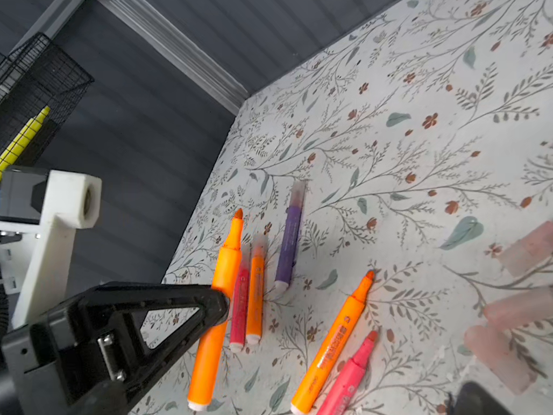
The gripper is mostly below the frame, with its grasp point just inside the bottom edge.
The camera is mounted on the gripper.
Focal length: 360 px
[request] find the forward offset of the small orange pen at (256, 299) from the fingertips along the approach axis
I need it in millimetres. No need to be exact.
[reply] 248
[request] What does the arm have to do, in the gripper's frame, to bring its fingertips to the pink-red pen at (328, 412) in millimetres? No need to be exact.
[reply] right: 26; down: 161; forward: 109
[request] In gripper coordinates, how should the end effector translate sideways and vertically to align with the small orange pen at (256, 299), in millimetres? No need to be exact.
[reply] left: 42; down: 183
